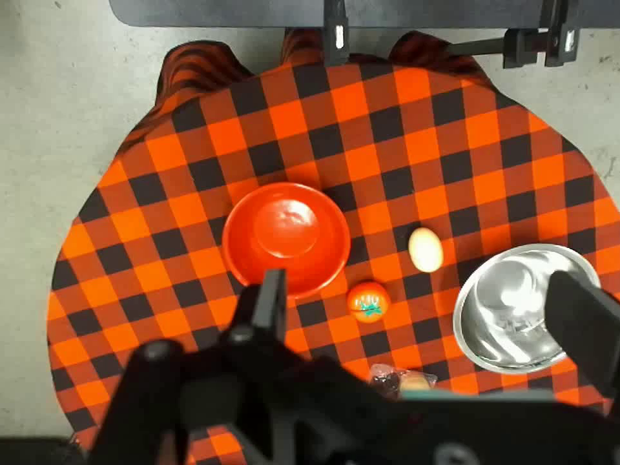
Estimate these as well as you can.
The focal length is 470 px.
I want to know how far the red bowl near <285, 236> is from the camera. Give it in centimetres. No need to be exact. Roughly 66 cm
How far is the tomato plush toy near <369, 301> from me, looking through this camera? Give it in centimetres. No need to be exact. Roughly 66 cm
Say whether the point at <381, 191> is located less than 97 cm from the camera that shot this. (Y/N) Y
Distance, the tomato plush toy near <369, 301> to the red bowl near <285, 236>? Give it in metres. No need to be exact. Roughly 0.15 m
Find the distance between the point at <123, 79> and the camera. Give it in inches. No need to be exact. Roughly 55 in
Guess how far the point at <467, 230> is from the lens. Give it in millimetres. Roughly 660 mm
